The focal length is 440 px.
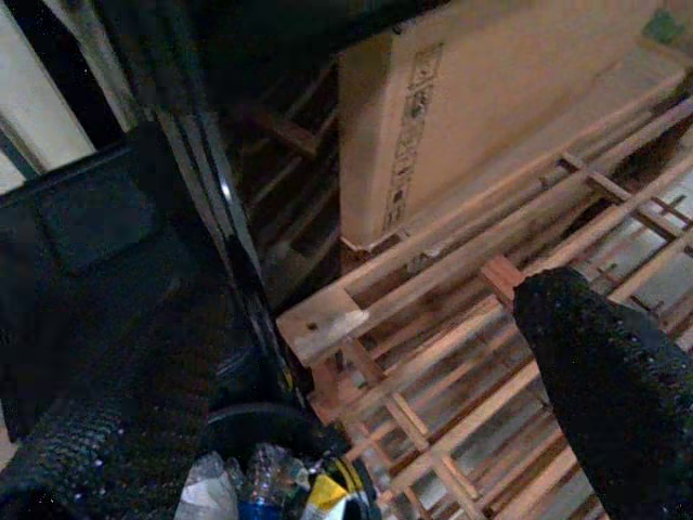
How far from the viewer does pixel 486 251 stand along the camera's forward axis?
0.967 feet

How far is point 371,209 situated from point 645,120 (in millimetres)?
274

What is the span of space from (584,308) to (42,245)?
657mm

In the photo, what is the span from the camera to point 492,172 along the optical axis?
33.7 centimetres

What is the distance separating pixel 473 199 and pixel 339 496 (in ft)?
1.398

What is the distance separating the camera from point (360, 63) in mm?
217

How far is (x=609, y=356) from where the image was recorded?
7.1 cm

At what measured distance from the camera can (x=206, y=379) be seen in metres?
0.077

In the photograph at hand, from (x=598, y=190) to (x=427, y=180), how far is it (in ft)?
0.425

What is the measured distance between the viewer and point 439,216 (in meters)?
0.326

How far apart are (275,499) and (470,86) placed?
0.494 metres

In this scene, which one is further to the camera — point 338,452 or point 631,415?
point 338,452

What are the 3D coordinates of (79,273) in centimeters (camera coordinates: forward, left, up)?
(53.6, 33.5, -2.3)

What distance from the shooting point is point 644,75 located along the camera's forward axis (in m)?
0.375

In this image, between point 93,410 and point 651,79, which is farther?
point 651,79

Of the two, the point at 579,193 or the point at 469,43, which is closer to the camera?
the point at 469,43

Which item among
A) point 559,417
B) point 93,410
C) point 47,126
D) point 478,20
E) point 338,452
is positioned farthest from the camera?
point 47,126

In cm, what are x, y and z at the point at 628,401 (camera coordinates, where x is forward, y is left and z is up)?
(6.6, -4.3, -2.3)

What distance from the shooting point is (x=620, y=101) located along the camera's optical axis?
361 mm

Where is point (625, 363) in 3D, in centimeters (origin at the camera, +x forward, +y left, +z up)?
(6.7, -4.3, -1.7)

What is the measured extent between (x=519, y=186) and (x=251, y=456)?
44.2cm

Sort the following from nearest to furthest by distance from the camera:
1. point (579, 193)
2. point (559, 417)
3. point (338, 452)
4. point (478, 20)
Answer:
point (559, 417) → point (478, 20) → point (579, 193) → point (338, 452)

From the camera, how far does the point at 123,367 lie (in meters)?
0.067
